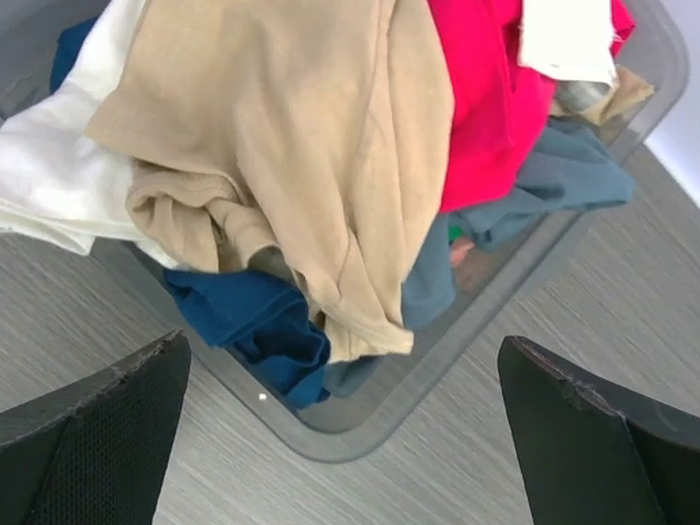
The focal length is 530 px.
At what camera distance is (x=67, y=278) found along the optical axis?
34.0 centimetres

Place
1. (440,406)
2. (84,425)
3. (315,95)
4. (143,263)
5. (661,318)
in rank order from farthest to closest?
(661,318)
(440,406)
(143,263)
(315,95)
(84,425)

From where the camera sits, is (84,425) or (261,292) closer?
(84,425)

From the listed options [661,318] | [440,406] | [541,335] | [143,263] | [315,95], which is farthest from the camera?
[661,318]

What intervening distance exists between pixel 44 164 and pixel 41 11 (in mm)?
101

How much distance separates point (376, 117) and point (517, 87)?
7.4cm

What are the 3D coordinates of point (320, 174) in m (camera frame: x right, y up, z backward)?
(-0.013, 0.041, -0.248)

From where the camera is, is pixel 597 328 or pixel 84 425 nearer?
pixel 84 425

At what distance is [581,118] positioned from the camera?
0.332 metres

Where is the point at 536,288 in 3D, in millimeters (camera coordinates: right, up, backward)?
(159, -22, -450)

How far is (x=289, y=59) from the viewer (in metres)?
0.261

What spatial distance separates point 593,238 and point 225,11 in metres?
0.361

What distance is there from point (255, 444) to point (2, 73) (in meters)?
0.264

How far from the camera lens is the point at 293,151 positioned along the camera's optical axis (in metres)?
0.250

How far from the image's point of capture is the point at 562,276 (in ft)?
1.510

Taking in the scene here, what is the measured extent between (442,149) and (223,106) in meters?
0.113

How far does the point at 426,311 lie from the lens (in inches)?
12.30

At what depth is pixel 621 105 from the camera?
1.185 ft

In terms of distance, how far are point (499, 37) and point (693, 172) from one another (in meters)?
0.372

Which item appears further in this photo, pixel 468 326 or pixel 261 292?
pixel 468 326

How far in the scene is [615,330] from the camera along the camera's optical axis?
47.1 cm

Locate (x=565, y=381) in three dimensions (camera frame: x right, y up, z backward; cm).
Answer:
(4.4, -2.5, -10.7)

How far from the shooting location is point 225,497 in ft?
1.153
